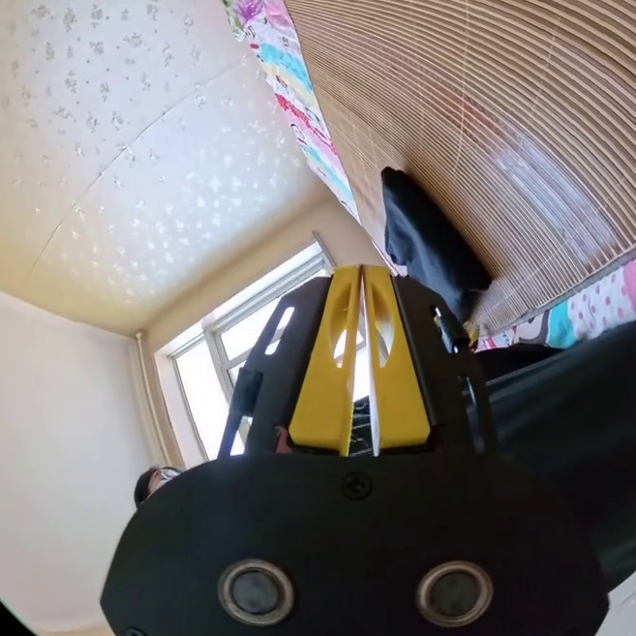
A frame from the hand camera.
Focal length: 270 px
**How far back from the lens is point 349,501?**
4.7 cm

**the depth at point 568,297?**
20.2 cm

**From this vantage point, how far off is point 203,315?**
209.1 cm

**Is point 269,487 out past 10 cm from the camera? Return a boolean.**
False

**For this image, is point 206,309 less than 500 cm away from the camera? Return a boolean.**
True

